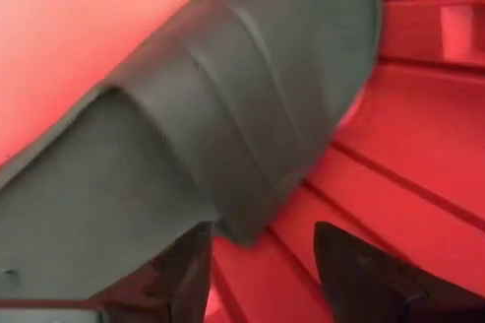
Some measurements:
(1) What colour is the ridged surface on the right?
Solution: The ridged surface is red.
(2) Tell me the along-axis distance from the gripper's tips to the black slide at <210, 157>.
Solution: approximately 2.0 cm
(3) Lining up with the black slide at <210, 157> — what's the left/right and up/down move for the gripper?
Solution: left: 1.9 cm, then up: 2.1 cm
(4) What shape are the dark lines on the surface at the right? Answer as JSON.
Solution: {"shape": "straight"}
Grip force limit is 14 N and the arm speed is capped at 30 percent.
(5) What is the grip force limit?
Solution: The grip force limit is 14 N.
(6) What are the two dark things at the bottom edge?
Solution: the gripper's fingers
